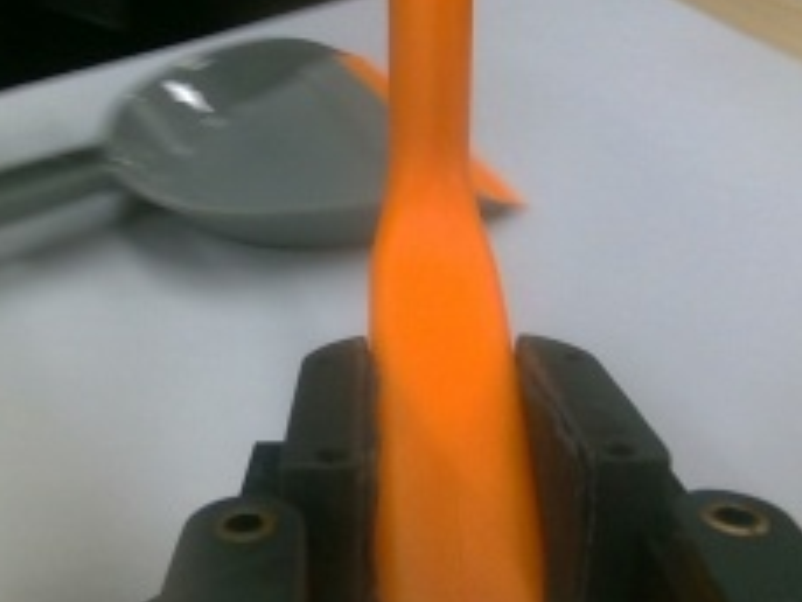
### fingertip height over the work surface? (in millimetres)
103 mm

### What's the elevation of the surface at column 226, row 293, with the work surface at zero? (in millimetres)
0 mm

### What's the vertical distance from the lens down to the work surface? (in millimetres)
187 mm

